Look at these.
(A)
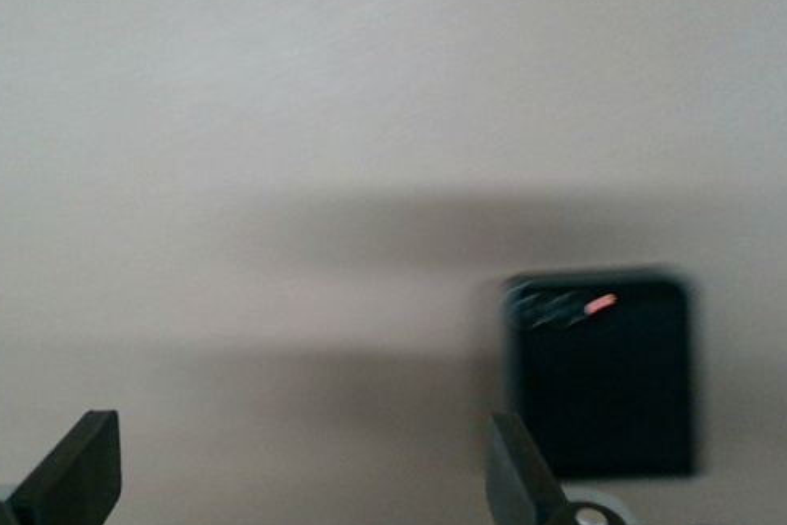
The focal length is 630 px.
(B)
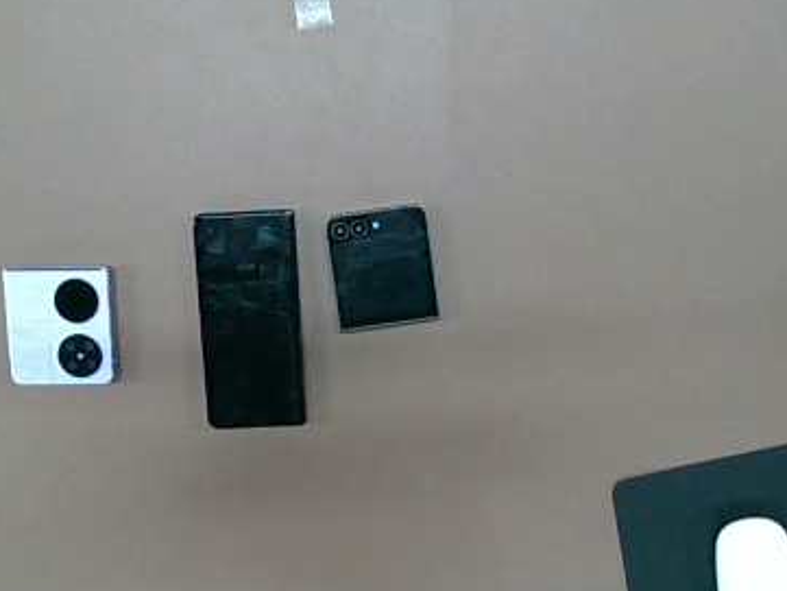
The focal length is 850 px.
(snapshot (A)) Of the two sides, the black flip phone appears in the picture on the right.
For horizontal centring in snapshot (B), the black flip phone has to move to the right.
